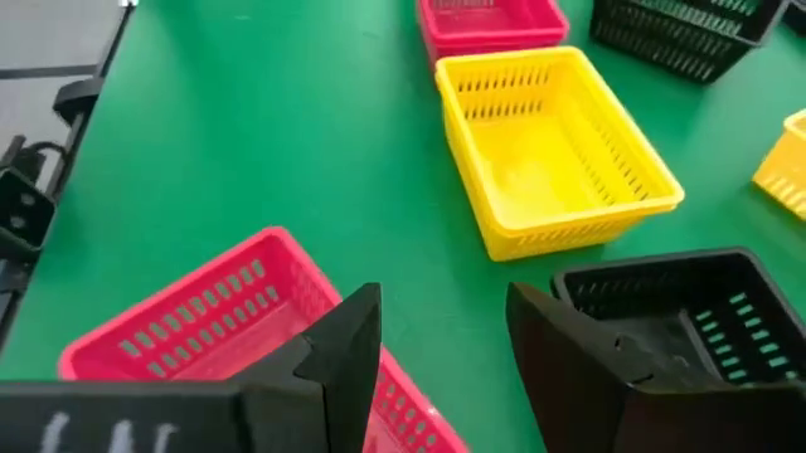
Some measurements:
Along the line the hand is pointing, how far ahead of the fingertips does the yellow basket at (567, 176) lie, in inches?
Around 8.0 inches forward.
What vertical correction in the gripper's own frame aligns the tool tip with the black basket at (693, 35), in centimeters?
It's 9.0 centimeters up.
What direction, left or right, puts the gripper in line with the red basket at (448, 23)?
The red basket at (448, 23)? right.
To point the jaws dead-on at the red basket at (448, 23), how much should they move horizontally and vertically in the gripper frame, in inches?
It's 1.3 inches right and 4.2 inches up in the gripper's frame.
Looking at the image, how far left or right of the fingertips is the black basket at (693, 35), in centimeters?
Roughly 24.1 centimeters right.
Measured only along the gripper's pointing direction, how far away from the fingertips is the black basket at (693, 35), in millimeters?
Close to 297 millimeters.
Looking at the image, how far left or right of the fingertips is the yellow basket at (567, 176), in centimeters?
Approximately 10.9 centimeters right.
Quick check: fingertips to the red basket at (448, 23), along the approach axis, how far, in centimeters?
Roughly 37.2 centimeters.
